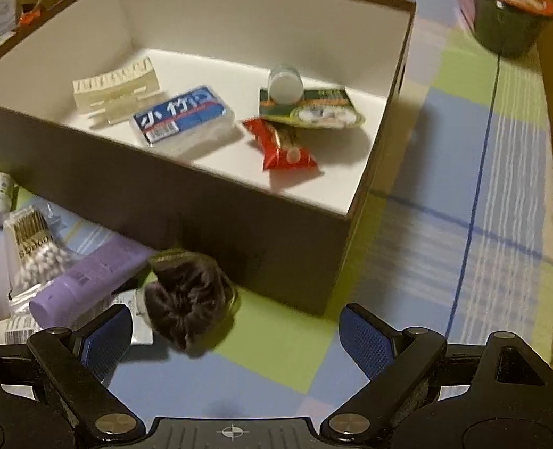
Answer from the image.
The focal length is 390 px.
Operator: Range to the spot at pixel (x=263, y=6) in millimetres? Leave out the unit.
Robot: 348
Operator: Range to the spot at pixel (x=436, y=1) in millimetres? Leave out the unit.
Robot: 522
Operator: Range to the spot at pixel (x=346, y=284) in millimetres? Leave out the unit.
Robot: 278
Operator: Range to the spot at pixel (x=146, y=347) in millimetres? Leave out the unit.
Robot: 251
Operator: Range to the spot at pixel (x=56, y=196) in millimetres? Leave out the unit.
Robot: 300
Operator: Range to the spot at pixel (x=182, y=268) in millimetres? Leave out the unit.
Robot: 238
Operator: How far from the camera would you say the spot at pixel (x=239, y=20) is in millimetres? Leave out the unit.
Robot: 372
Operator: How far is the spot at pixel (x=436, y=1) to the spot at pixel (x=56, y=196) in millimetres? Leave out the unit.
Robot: 595
